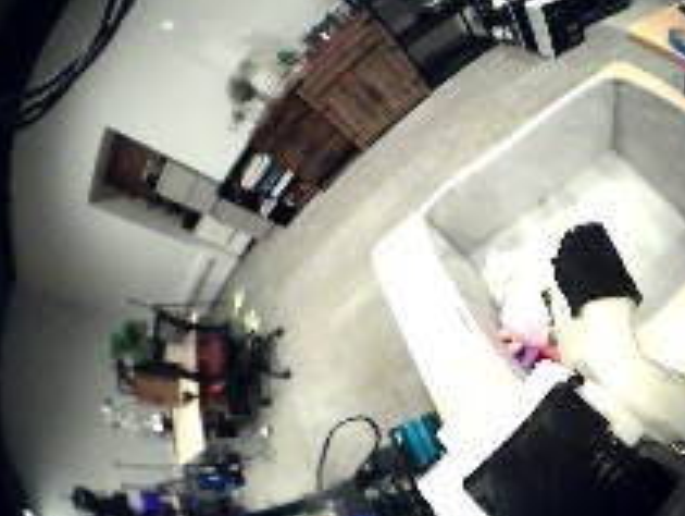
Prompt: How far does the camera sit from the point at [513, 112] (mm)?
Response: About 1133 mm.

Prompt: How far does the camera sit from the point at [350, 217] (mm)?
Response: About 1936 mm.

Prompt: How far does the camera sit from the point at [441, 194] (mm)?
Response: About 269 mm.

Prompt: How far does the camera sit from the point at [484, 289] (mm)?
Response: About 302 mm.

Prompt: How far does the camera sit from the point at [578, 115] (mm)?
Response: About 187 mm.

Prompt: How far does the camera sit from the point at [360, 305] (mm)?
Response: About 1549 mm.

